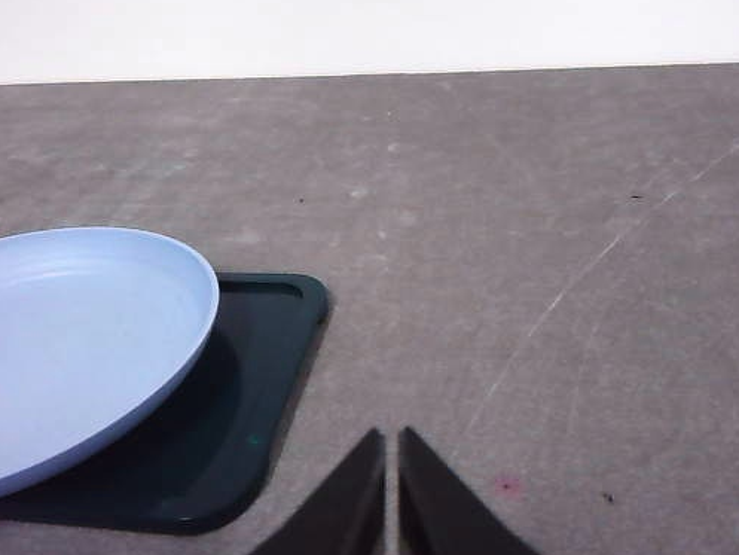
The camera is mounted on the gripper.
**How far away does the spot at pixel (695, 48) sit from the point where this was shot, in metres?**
approx. 0.651m

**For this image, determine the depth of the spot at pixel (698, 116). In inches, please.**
approx. 21.5in

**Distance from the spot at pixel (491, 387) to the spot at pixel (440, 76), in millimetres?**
approx. 455mm

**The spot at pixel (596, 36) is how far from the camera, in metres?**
approx. 0.655m

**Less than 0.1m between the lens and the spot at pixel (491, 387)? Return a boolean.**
false

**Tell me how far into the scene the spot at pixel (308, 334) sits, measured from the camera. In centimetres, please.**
approx. 32.9cm

